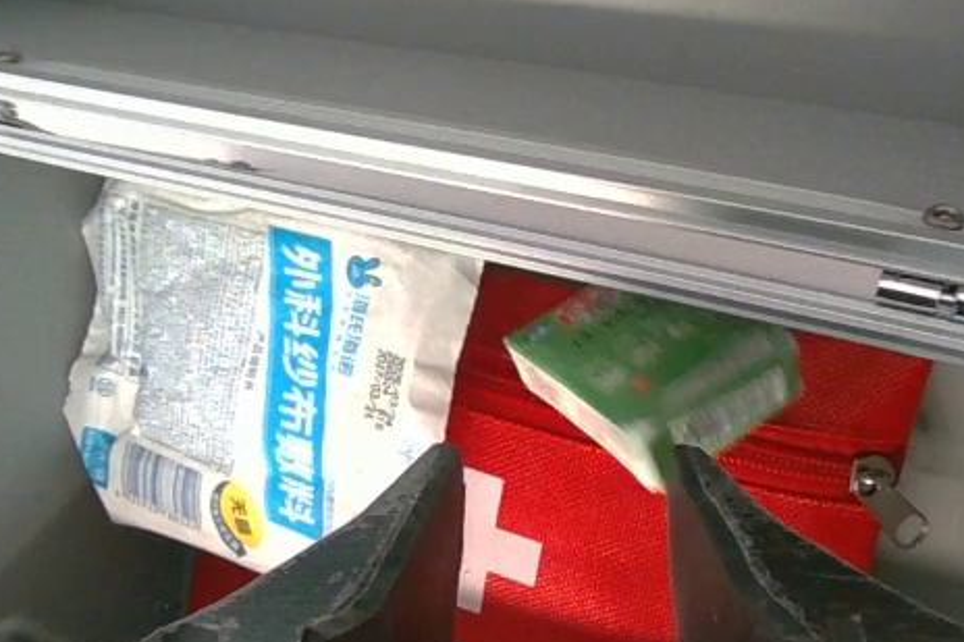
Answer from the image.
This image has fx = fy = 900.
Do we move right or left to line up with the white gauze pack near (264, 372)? left
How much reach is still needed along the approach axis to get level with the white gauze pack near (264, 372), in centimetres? roughly 4.9 centimetres
